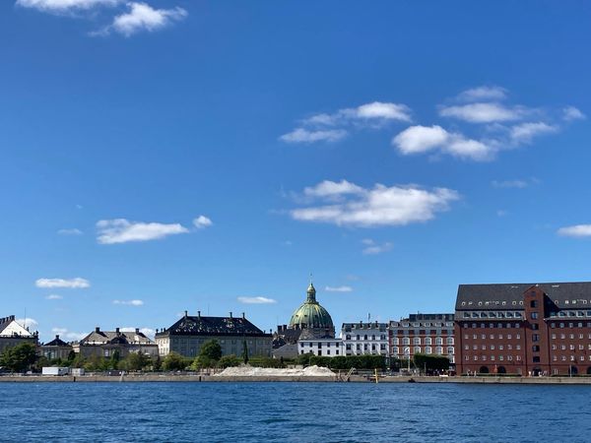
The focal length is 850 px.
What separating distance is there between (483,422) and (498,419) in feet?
10.1

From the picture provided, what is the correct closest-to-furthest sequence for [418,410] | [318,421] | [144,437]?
1. [144,437]
2. [318,421]
3. [418,410]

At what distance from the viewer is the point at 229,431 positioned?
58.2m

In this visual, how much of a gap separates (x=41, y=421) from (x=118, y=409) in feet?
43.7

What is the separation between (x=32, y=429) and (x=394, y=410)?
31602 mm

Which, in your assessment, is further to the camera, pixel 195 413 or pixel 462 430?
pixel 195 413

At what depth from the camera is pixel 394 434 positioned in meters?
54.7

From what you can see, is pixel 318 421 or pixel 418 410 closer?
pixel 318 421

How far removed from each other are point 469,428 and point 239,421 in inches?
685

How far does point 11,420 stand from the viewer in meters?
66.2

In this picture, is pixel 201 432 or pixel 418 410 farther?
pixel 418 410

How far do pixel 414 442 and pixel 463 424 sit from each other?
11882 millimetres

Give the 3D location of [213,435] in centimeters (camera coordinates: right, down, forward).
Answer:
(-536, 1397, 5559)

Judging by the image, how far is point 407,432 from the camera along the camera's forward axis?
5609 cm

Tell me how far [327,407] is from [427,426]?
19.8m

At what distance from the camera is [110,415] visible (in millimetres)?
69750

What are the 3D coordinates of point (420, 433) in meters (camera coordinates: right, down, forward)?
(8.16, 13.90, 55.81)

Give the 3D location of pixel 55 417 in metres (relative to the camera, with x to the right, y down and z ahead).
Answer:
(-19.22, 15.75, 68.31)

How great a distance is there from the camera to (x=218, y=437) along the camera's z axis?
54344mm

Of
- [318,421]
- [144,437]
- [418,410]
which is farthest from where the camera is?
[418,410]

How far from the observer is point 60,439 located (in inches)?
2074

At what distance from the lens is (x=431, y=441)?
169ft

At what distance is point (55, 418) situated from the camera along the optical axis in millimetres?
67375
